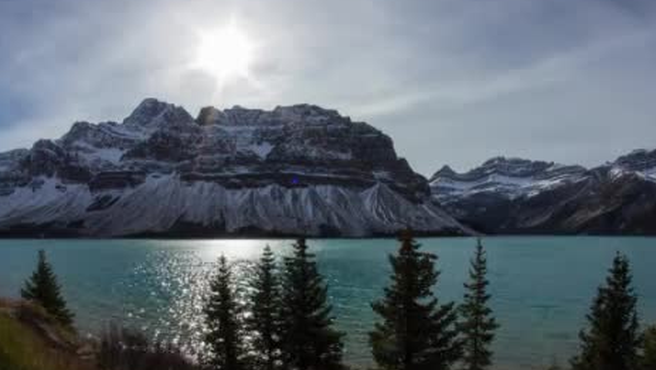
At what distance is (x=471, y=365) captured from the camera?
30936mm

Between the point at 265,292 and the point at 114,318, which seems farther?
the point at 114,318

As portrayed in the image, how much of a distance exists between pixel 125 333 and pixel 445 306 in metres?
19.1

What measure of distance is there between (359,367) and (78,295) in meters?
52.6

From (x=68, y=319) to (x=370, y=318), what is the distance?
97.8 ft

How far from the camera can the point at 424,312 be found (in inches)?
1080

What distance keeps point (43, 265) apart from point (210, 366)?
18565 mm

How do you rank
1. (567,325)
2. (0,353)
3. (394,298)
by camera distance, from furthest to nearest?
(567,325), (394,298), (0,353)

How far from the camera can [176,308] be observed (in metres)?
60.2

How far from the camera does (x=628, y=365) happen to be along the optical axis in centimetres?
1980

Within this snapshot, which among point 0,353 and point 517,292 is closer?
point 0,353

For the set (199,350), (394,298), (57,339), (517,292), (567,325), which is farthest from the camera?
(517,292)

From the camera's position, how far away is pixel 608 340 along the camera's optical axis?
21.1 meters

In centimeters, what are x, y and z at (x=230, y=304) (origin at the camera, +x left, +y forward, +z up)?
(626, 3150, -766)

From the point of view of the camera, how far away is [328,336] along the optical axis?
27.9 metres

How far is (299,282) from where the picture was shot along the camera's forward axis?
29.1 metres

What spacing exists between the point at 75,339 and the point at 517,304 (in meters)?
55.7

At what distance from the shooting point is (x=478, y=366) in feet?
108

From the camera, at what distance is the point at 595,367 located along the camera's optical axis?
20741 mm

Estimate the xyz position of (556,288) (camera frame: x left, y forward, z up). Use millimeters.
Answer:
(-36041, 77803, -16431)

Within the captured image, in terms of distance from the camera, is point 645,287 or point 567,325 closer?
point 567,325

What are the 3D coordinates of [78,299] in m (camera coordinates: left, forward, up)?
(34.17, 67.34, -15.80)

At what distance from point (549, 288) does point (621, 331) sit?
61500 millimetres
